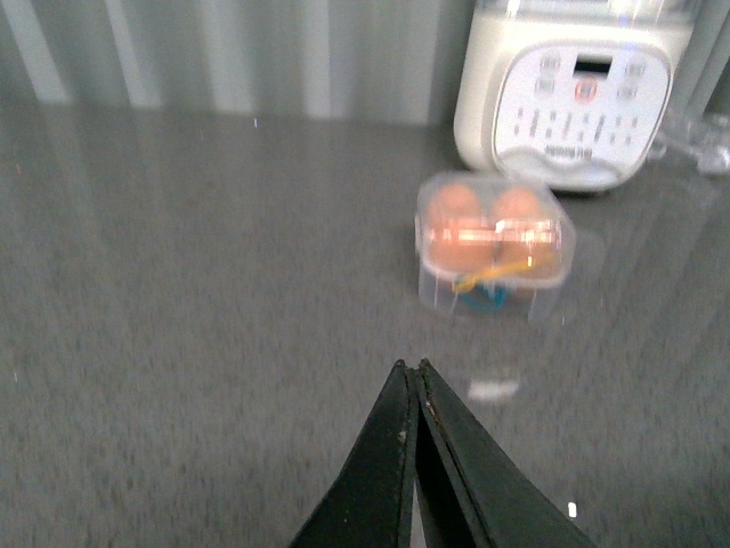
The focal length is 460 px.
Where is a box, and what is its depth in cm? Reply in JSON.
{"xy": [494, 244], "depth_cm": 29.0}
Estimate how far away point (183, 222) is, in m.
0.404
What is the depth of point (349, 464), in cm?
6.8
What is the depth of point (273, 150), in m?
0.580
